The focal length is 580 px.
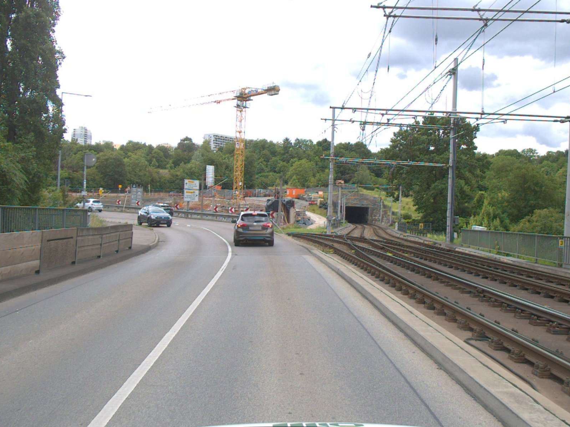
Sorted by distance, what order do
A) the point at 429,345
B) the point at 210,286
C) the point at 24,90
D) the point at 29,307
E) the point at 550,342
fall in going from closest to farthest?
the point at 429,345
the point at 550,342
the point at 29,307
the point at 210,286
the point at 24,90

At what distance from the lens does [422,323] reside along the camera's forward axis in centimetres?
751

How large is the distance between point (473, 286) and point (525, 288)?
1836mm

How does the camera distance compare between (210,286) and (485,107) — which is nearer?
(210,286)

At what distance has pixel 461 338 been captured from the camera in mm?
7477

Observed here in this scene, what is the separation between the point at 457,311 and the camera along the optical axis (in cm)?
897

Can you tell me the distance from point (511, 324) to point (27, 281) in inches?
327

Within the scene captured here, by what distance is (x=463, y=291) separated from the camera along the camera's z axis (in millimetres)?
12412

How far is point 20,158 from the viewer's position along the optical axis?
67.7 ft

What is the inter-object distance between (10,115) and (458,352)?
947 inches

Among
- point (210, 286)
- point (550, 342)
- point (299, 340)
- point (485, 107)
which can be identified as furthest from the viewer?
point (485, 107)

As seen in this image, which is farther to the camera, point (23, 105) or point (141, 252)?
point (23, 105)

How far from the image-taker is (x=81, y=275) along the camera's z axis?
1284 cm

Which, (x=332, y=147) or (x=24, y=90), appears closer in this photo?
(x=24, y=90)

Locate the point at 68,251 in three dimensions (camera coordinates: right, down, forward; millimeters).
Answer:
(-4897, 812, 13019)

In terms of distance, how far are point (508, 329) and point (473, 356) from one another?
1.74m

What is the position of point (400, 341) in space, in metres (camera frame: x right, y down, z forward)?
(1.41, 1.48, 7.01)

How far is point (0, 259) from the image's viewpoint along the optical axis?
32.2 ft

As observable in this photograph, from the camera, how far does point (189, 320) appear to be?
26.5 feet

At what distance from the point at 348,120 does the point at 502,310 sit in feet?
86.3

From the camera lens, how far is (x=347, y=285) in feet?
40.4

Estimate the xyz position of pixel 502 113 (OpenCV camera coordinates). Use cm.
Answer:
(737, -323, 1938)

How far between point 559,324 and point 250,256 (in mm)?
13046
